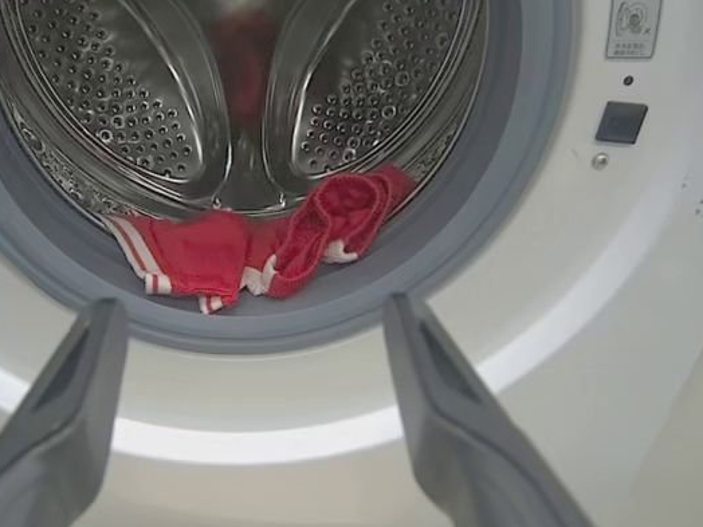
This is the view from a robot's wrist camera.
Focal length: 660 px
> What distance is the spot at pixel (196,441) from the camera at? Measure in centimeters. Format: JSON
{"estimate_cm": 41.4}
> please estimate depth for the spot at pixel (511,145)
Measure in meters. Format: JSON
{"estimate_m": 0.348}
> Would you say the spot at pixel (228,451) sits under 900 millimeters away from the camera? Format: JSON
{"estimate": true}
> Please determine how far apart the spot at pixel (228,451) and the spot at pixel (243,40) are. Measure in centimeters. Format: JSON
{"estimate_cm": 36.8}
